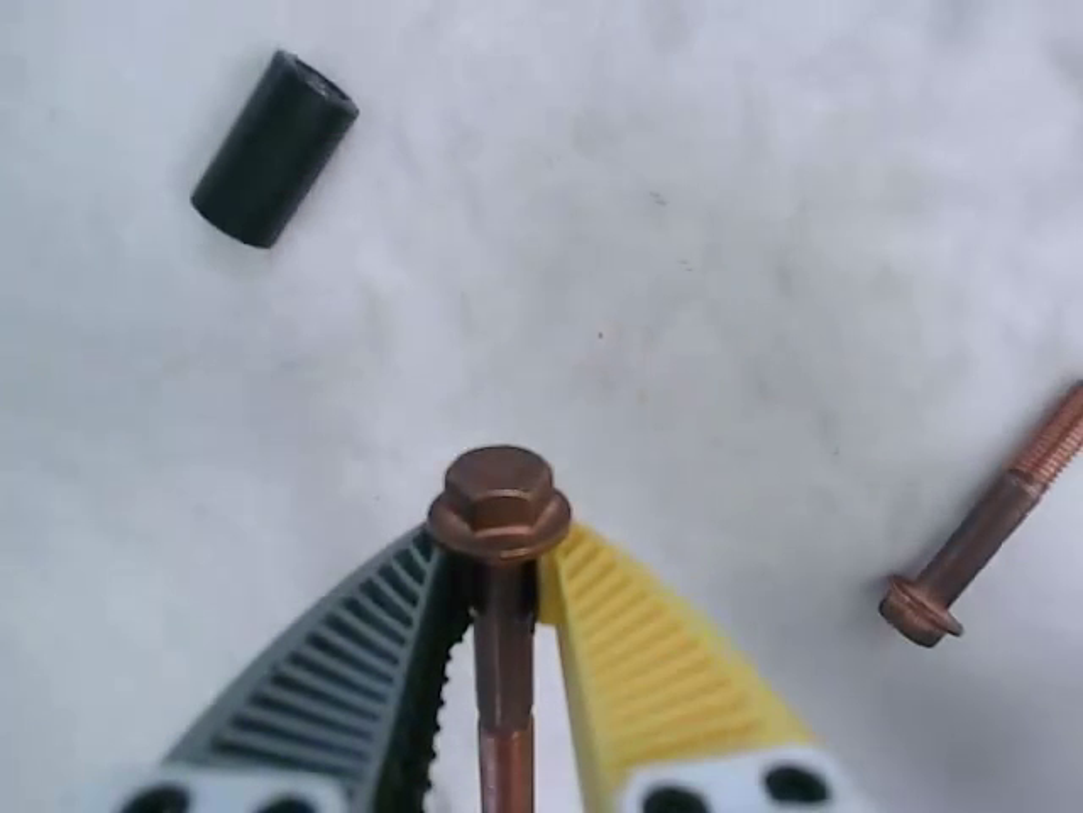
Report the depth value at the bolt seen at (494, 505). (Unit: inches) About 4.5 in.
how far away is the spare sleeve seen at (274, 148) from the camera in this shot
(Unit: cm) About 16.6 cm.
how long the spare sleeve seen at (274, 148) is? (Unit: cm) About 4.1 cm.
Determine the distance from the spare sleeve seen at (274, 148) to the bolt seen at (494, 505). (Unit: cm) About 10.2 cm.
